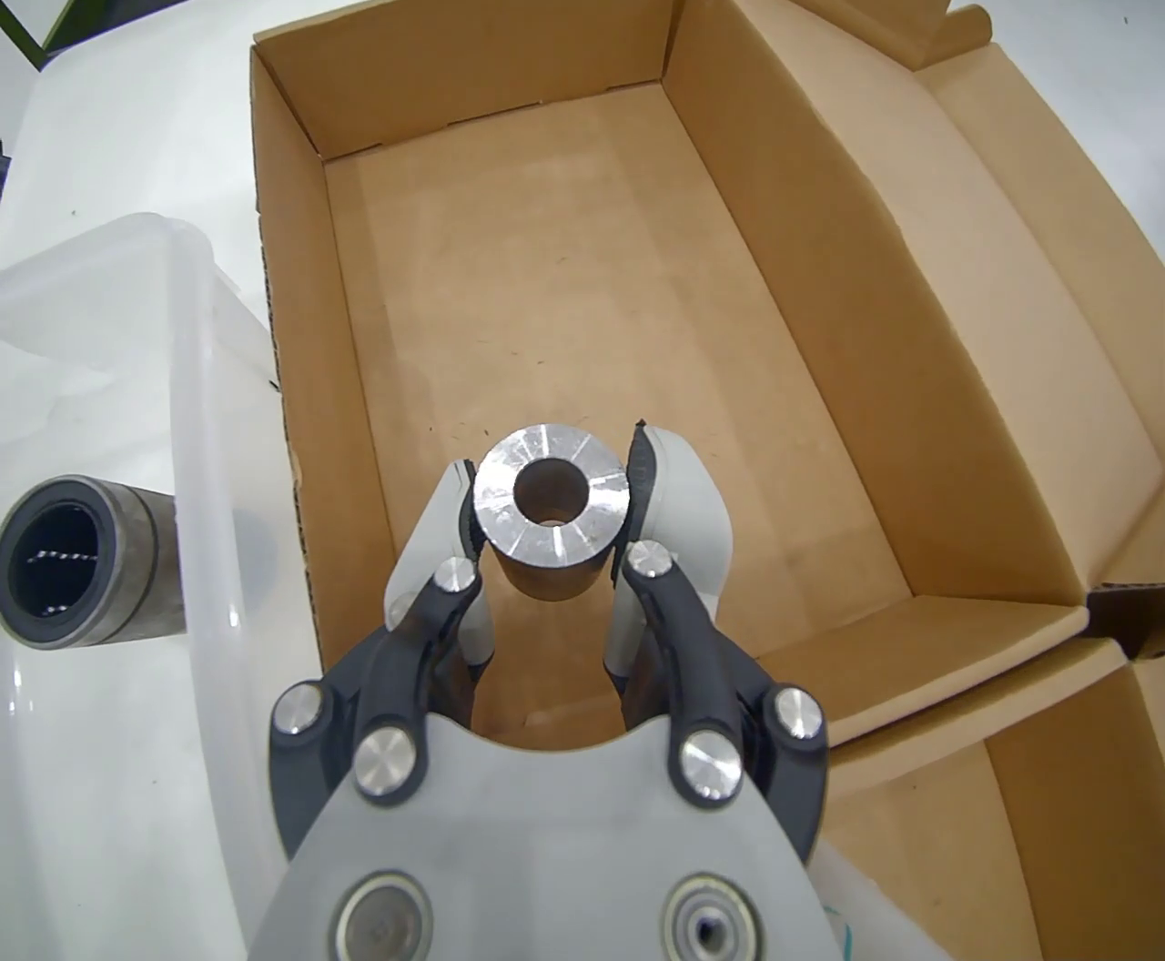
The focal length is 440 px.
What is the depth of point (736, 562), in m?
0.18
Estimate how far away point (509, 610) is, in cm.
17.3
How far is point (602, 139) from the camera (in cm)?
23.3
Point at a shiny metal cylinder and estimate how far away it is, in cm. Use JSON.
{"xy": [560, 549], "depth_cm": 10.2}
